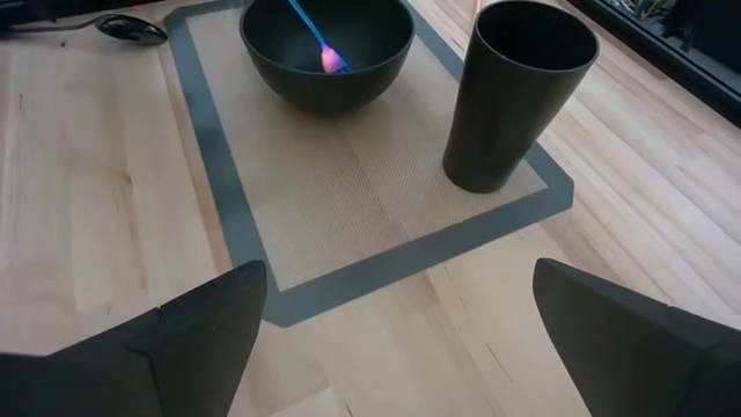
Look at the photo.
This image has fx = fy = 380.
(1) Judging by the camera image, is 'the gripper is not to the right of the dark cup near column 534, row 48' true or false?
Solution: true
(2) If a grasp were aimed at the exact centre of this view, on which side of the dark cup would the gripper close, left or right?
Solution: left
